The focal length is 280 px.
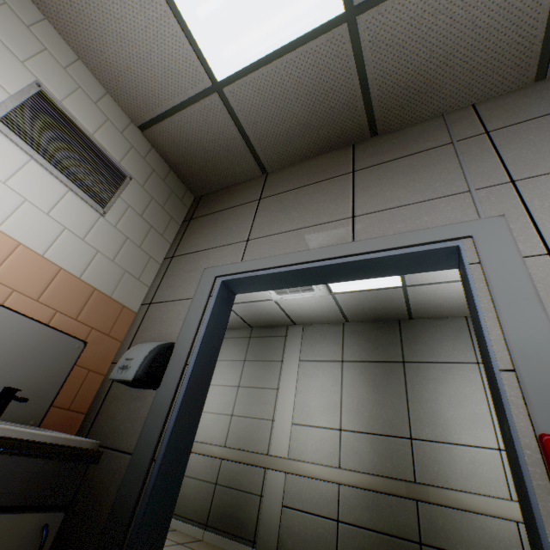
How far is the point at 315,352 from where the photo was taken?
483 cm

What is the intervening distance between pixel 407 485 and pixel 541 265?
3364mm

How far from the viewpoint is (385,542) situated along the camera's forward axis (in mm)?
3125

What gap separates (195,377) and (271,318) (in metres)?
3.61

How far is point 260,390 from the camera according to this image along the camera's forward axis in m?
4.86

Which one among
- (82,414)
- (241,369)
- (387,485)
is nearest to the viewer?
(82,414)

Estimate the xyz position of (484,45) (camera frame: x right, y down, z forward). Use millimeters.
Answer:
(1259, -1383, 1654)

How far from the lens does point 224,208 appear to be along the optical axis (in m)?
2.61

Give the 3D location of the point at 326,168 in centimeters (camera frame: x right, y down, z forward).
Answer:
(42, -88, 225)

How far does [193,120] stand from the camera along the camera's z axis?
7.66 ft

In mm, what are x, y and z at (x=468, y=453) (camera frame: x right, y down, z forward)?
(2287, 2105, 3246)

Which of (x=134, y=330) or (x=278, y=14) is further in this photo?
(x=134, y=330)

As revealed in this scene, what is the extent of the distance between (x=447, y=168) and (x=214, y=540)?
17.2 feet

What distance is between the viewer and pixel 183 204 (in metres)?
2.88

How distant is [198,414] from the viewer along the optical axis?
5.41 ft

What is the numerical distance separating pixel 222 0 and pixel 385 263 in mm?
1881

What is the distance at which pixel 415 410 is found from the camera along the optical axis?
3715 mm

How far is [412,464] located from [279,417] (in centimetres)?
192

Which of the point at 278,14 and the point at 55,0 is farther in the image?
the point at 55,0

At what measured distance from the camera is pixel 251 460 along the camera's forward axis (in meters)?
4.22

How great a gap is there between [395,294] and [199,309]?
3.02m

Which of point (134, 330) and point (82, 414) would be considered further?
point (134, 330)

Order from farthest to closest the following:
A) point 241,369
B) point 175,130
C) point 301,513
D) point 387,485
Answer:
1. point 241,369
2. point 301,513
3. point 387,485
4. point 175,130
